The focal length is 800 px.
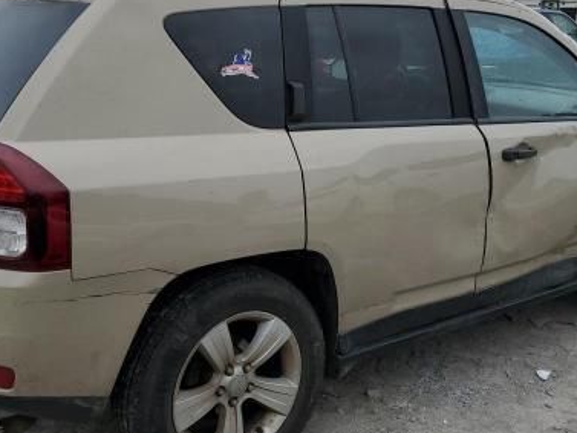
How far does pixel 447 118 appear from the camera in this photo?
3.36 meters

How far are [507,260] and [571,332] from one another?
1.11 m

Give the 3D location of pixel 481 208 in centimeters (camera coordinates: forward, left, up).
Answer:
(338, -81, 3)

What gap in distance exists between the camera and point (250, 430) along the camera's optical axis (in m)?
2.97

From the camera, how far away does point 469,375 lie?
12.7 feet

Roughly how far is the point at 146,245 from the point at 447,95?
1565 mm

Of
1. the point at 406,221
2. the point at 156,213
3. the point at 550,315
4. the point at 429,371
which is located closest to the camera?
the point at 156,213

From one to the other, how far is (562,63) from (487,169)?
939mm

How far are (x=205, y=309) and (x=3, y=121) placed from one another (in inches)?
34.1

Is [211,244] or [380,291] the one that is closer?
[211,244]

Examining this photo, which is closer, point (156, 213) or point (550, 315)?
point (156, 213)

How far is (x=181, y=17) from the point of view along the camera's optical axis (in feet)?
8.84

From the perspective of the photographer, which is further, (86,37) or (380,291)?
(380,291)

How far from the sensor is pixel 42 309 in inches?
93.3

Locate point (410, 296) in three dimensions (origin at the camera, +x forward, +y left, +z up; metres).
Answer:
(3.28, -0.50, -0.32)

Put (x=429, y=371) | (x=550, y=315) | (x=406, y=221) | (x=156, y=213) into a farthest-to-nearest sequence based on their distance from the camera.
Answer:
(x=550, y=315)
(x=429, y=371)
(x=406, y=221)
(x=156, y=213)

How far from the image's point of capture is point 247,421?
9.83ft

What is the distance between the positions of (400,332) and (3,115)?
5.79 feet

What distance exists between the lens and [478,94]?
3.49m

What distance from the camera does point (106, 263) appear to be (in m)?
2.42

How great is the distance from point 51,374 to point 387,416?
1.58 meters

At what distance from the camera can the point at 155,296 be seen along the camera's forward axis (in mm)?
2540

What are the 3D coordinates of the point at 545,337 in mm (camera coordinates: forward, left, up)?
(4372, -1394, -655)
